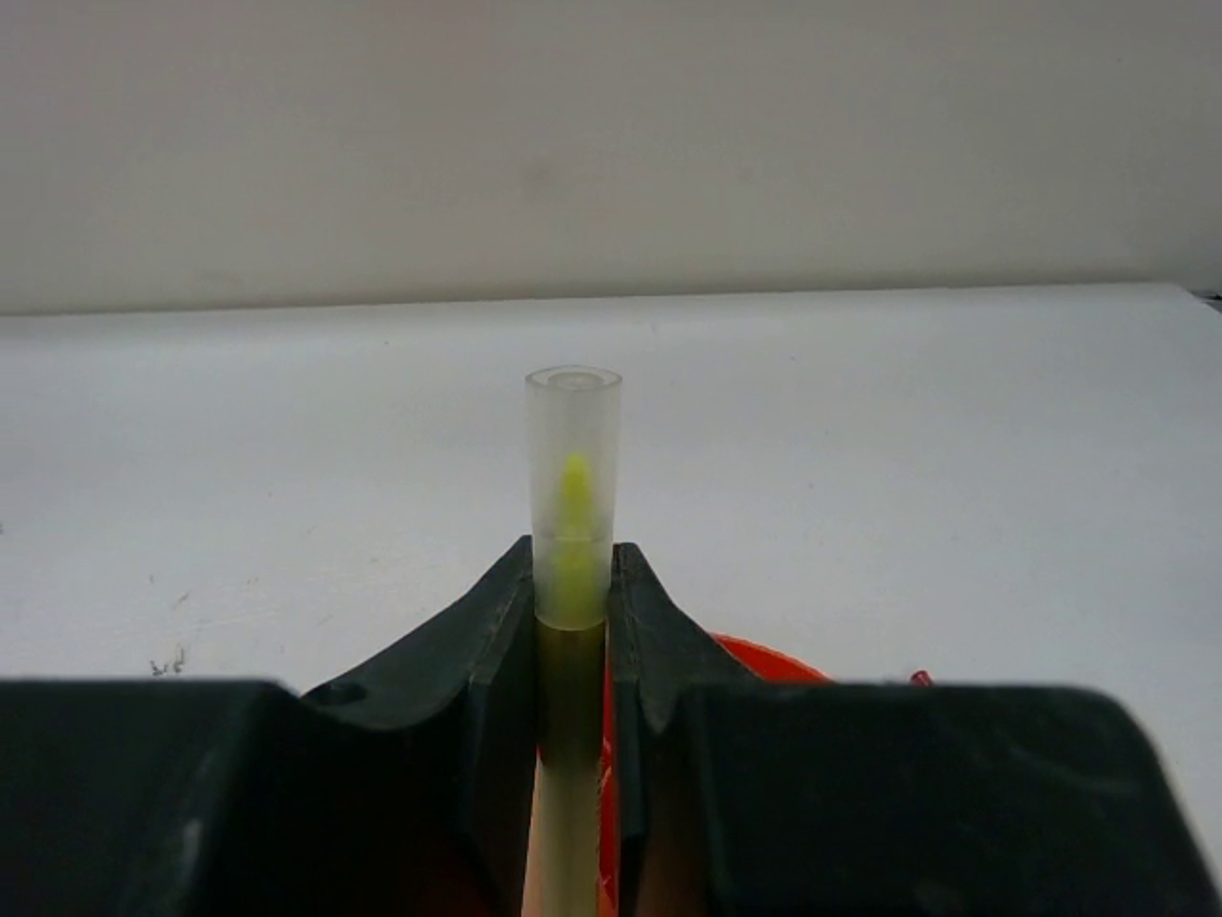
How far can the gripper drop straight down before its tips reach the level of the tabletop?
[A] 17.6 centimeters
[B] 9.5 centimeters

[A] 17.6 centimeters

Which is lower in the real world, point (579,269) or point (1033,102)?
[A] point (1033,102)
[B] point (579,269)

[B] point (579,269)

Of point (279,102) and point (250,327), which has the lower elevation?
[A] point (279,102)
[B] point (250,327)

[B] point (250,327)

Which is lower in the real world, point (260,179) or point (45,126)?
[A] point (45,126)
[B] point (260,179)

[B] point (260,179)

